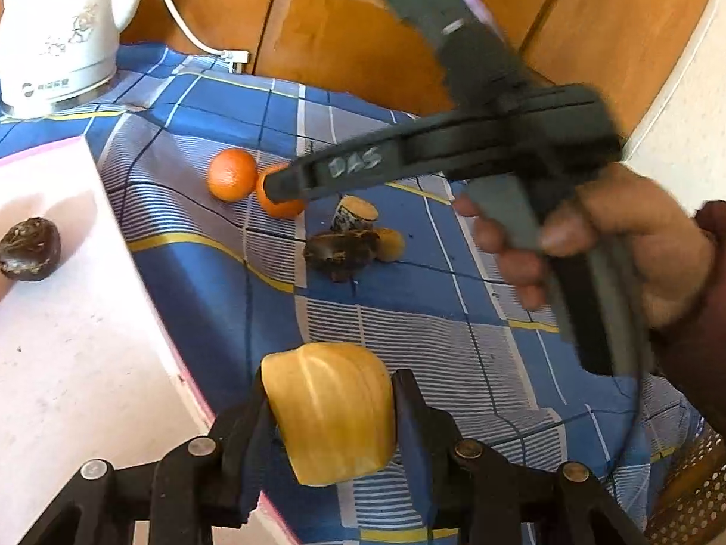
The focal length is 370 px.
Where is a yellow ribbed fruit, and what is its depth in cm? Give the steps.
Pixel: (328, 391)
Opposite edges: (278, 425), (392, 393)
Size in pixels = sqrt((392 - 278)**2 + (425 - 393)**2) = 118 px
Real size ~ 3.5 cm
Distance = focal length * real size / size in pixels = 370 * 3.5 / 118 = 11.0 cm
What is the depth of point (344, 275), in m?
0.25
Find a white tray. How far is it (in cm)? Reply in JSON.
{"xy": [99, 391], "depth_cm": 14.4}
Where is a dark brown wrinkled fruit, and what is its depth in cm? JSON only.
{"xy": [30, 248], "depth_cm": 15.2}
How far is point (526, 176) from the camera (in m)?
0.11
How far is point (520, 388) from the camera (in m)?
0.24
